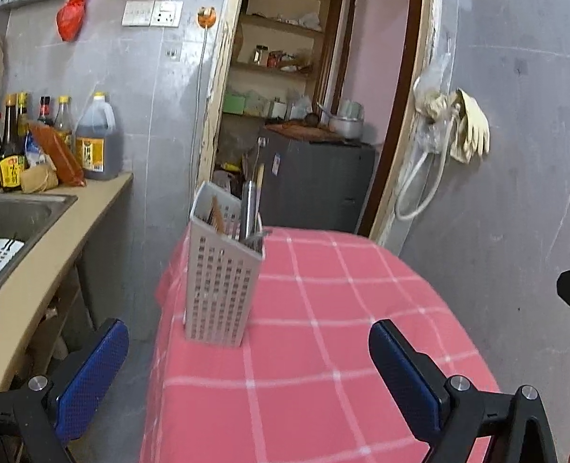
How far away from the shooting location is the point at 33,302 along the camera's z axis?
0.27 metres

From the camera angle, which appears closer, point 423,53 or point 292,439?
point 292,439

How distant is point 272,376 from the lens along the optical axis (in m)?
0.30

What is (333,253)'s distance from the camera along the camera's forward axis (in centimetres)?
58.5

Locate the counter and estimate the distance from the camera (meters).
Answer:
[31,287], 0.290 meters

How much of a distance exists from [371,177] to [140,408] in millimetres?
1484

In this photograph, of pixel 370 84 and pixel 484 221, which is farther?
pixel 370 84

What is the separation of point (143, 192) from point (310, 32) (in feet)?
5.98

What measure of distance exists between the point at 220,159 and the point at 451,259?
1.70 meters

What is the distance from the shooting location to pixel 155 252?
3.051ft

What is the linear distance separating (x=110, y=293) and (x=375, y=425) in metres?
1.03

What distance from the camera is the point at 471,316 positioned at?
0.78 m

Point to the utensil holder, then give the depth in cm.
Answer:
(223,282), 28.7 cm

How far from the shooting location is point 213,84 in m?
0.75

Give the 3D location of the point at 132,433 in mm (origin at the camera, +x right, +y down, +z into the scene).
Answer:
(-481, 676, 695)

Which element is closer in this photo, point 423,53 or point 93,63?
point 93,63

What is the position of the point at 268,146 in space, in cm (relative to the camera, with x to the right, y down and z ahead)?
(-7.9, -43.9, 147.6)

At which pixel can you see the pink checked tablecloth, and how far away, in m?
(301, 381), 0.302 m

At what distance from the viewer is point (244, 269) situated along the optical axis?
282 mm

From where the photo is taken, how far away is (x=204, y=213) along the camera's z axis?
30.2 centimetres
